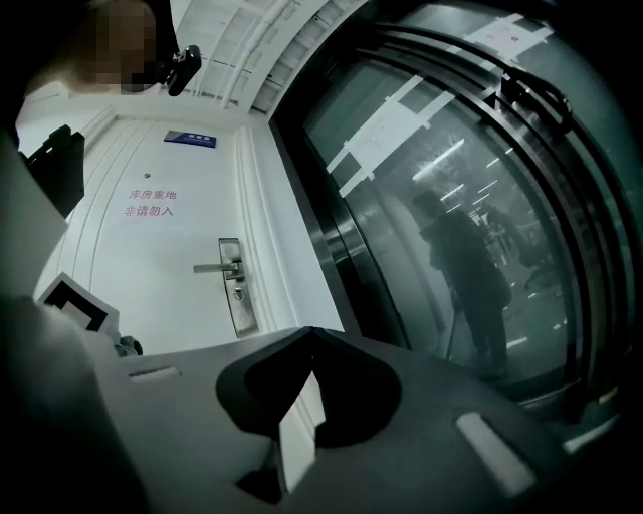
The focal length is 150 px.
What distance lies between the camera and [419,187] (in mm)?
455

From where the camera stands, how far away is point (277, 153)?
92.0 cm

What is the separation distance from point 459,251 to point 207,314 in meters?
0.781

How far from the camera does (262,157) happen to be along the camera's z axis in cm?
80.7

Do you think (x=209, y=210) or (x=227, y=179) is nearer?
(x=209, y=210)

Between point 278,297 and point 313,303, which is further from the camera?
point 313,303

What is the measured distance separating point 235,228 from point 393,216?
1.977 feet

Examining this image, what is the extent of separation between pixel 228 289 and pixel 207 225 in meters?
0.246

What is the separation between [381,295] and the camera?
1.909 feet

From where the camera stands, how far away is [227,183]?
1.932ft

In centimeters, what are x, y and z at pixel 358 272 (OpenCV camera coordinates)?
(17.1, 9.3, 65.9)

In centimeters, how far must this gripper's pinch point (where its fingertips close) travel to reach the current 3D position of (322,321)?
49.3

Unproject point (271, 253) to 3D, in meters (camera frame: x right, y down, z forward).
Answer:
(-0.171, 0.006, 0.524)

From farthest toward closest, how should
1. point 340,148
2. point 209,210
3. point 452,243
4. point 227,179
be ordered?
1. point 340,148
2. point 227,179
3. point 209,210
4. point 452,243

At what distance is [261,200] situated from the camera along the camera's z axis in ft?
1.971

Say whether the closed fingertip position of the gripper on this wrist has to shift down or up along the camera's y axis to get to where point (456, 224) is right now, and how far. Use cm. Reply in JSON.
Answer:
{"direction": "up", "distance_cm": 14.0}

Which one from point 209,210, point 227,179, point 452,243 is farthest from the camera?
point 227,179

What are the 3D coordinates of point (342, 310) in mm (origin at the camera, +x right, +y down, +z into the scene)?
(91, 240, 589)

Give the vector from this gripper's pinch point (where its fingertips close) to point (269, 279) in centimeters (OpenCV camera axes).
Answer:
(-15.9, 3.9, 37.8)

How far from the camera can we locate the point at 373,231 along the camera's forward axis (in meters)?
0.603

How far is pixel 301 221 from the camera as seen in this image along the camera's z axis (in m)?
0.743

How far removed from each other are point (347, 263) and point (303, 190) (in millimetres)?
426

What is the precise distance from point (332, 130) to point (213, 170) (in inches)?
26.31

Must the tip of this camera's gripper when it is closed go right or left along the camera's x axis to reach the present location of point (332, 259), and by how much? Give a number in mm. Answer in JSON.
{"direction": "right", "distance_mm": 58}

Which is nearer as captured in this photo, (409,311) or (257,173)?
(409,311)

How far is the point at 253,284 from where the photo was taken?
46.1 cm

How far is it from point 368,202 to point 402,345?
612 millimetres
